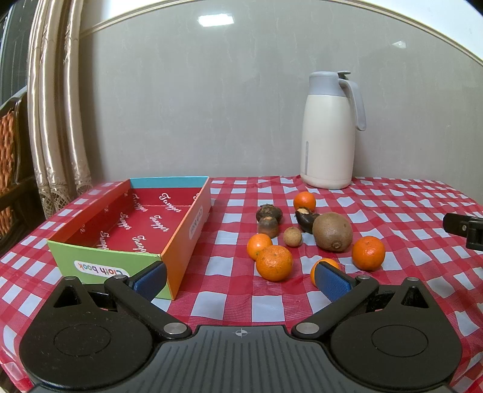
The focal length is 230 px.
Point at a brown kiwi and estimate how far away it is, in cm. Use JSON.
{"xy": [332, 229], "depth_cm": 26.3}
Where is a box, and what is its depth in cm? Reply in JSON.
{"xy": [146, 220], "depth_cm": 36.9}
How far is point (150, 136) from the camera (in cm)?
60.0
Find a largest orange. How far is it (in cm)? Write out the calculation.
Pixel: (274, 262)
Edges: (255, 263), (292, 263)
Size in pixels = 292 − 255 = 37 px
True size ≈ 3.8 cm
Distance = focal length × true size ÷ size in pixels = 230 × 3.8 ÷ 37 = 23.6 cm
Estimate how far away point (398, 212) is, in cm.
36.5
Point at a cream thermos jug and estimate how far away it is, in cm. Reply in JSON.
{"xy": [334, 112], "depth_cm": 41.6}
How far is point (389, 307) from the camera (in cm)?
6.3
